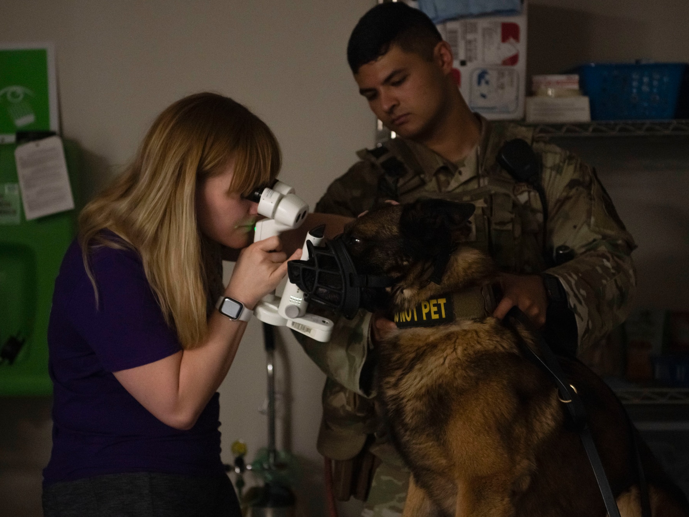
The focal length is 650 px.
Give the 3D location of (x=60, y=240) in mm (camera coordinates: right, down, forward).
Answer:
(-965, -62, 2184)

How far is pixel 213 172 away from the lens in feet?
3.98

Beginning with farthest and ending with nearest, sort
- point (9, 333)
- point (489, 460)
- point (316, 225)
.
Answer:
1. point (9, 333)
2. point (316, 225)
3. point (489, 460)

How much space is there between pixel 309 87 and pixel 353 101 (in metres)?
0.17

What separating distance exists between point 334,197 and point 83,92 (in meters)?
1.19

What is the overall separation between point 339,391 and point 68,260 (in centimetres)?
77

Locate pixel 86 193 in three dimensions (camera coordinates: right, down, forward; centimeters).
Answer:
(-94, -24, 235)

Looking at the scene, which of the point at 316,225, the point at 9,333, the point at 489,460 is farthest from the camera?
the point at 9,333

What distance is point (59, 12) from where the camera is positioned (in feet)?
7.50

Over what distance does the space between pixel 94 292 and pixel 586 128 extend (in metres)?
1.66

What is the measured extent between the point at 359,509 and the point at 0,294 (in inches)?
59.1

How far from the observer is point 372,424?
5.31ft

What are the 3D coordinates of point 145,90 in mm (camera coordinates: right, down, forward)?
(-721, -611, 2344)

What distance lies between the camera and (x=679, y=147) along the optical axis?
2525mm

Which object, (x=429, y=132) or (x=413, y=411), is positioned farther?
(x=429, y=132)

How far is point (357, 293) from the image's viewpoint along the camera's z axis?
1.19 m

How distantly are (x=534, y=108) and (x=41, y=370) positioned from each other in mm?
1816

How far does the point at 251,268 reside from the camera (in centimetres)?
118

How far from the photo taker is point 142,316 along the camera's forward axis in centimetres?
110

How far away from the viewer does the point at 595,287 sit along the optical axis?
148 cm

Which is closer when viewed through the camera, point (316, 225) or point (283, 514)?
point (316, 225)

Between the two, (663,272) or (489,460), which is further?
(663,272)

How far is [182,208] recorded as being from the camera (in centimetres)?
117
